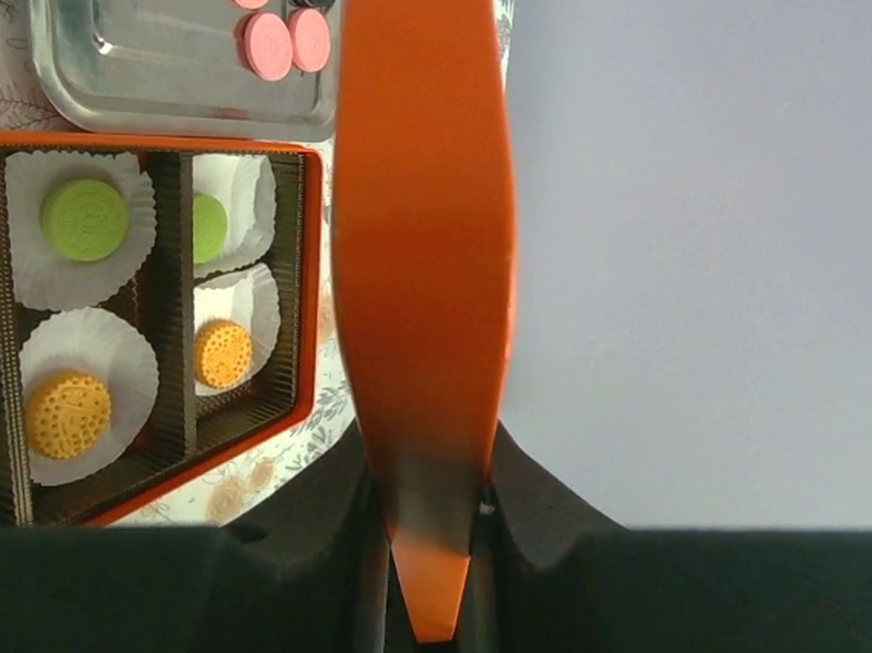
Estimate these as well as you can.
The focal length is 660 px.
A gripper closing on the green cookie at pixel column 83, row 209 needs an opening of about 1.7 inches.
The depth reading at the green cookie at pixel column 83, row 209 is 13.7 inches.
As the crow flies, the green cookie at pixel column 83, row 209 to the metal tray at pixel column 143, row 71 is 3.7 inches.
